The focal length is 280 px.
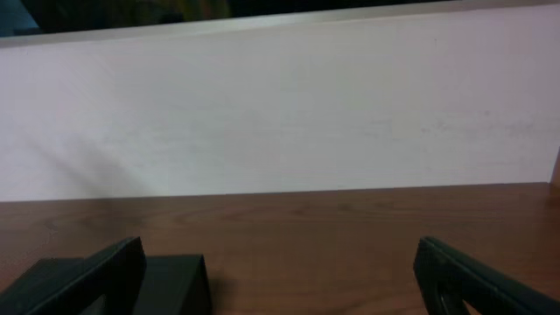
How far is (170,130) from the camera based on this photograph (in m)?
0.607

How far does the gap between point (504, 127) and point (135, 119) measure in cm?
76.8

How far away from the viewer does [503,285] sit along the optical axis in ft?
0.216

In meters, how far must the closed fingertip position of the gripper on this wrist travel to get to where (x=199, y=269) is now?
0.258

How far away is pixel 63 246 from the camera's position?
0.504 meters

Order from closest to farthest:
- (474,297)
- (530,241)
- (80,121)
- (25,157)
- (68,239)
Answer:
(474,297), (530,241), (68,239), (80,121), (25,157)

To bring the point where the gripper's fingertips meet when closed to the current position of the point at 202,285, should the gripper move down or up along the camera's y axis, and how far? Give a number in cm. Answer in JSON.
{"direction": "down", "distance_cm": 11.4}

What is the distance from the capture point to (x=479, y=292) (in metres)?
0.067

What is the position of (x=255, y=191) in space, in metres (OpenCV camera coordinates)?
(-0.049, 0.079, 0.645)

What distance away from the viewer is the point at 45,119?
622mm

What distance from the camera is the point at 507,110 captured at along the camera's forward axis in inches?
22.11

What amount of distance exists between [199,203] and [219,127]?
174mm

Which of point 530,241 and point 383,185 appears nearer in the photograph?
point 530,241

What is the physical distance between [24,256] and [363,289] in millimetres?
560

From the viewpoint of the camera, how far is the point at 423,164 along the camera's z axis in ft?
1.995

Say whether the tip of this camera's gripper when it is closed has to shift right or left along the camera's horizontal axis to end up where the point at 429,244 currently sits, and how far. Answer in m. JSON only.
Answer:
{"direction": "right", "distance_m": 0.048}

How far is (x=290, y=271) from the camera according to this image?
41.3cm

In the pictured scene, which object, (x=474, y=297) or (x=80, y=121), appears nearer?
(x=474, y=297)

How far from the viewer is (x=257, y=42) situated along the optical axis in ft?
1.776

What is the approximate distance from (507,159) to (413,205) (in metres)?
0.236

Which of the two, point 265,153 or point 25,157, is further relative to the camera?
point 25,157

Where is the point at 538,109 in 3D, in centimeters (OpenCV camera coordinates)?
(51.8, -9.2, 55.8)

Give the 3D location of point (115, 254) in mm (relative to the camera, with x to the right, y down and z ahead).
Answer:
(-46, 28, 80)

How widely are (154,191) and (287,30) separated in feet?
1.507

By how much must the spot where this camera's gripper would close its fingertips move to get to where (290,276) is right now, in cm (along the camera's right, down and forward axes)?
(1.9, 13.6, 30.9)

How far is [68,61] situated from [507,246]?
864mm

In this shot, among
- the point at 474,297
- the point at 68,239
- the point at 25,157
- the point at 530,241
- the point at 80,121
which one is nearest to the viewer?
the point at 474,297
